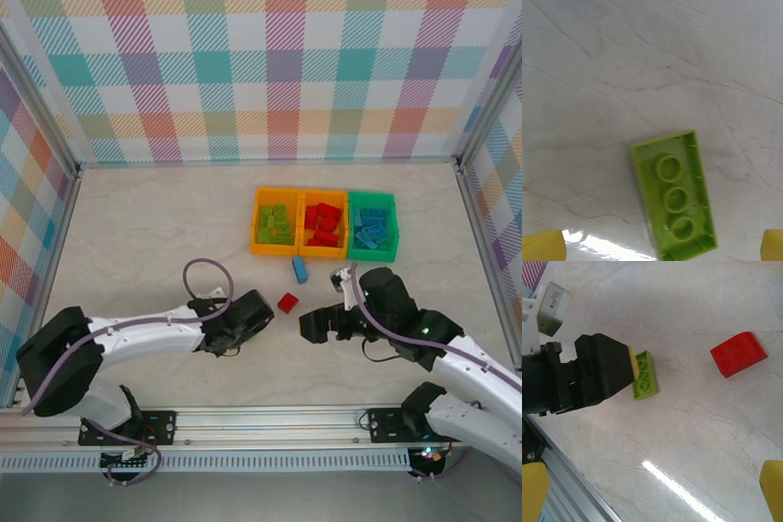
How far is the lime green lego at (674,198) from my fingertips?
Distance is 33 millimetres.
